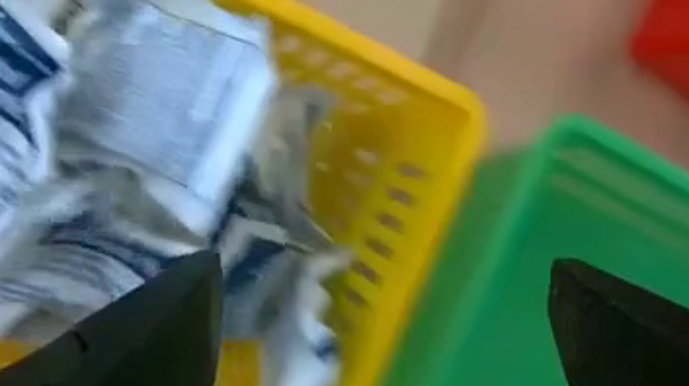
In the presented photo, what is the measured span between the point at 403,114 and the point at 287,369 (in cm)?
7.2

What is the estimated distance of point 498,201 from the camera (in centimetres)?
16.2

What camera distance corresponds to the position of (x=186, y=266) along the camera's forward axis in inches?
3.97

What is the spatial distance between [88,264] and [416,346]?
87 millimetres

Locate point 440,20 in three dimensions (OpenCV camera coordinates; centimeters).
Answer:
(3.2, -5.7, 20.8)

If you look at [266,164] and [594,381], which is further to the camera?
[266,164]

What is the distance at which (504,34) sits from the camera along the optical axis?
21.5cm

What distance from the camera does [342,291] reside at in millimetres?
172

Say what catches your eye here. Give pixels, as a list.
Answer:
- yellow tray (291, 71)

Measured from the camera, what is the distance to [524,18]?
21.6 cm

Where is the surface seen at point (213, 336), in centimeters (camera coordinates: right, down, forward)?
(-2.0, 2.2, 9.8)

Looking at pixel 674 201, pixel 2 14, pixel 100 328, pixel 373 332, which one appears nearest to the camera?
pixel 100 328

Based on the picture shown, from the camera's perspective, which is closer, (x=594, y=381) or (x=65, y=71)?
(x=594, y=381)

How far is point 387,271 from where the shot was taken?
157 mm

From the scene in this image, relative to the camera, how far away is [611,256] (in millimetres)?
235

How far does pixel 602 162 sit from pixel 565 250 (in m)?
0.062

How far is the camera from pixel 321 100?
0.180 meters

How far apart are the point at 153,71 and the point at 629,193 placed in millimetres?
144
